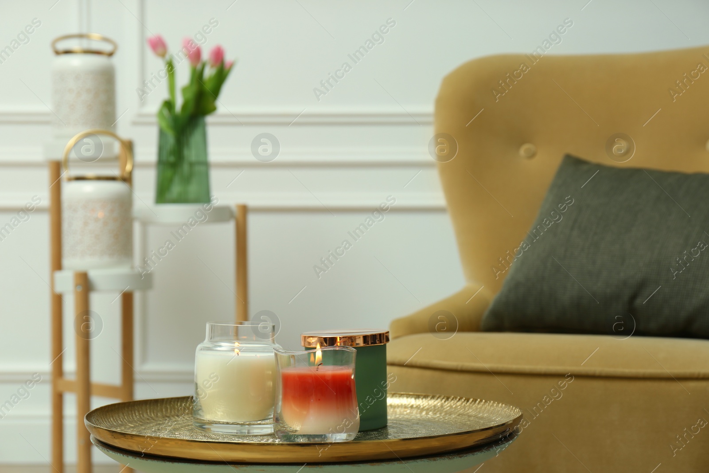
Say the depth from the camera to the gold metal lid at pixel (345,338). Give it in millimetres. 1122
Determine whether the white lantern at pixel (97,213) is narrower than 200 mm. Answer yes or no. Yes.
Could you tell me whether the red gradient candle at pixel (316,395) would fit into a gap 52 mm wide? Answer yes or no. No.
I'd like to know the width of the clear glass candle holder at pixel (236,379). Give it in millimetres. 81
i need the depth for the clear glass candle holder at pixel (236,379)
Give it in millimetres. 1088
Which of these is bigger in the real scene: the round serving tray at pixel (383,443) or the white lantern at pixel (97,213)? round serving tray
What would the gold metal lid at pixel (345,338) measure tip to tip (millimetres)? 93
